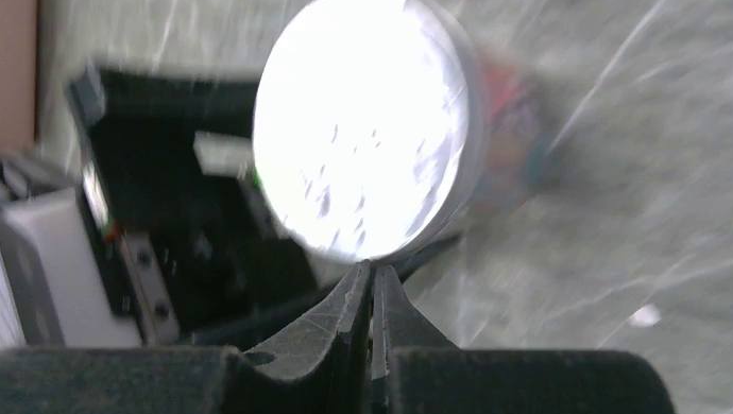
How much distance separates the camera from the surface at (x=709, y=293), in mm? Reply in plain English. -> The distance between the lens and the surface at (x=709, y=293) is 179 mm.
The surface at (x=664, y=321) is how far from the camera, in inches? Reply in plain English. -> In camera coordinates, the surface at (x=664, y=321) has a depth of 7.4 in.
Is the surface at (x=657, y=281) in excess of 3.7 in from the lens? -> yes
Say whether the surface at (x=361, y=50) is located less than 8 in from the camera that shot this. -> yes
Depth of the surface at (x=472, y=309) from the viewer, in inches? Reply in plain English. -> The range from the camera to the surface at (x=472, y=309) is 9.4 in.
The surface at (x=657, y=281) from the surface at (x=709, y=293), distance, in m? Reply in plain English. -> In the real scene, the surface at (x=657, y=281) and the surface at (x=709, y=293) are separated by 0.019 m, point to point.
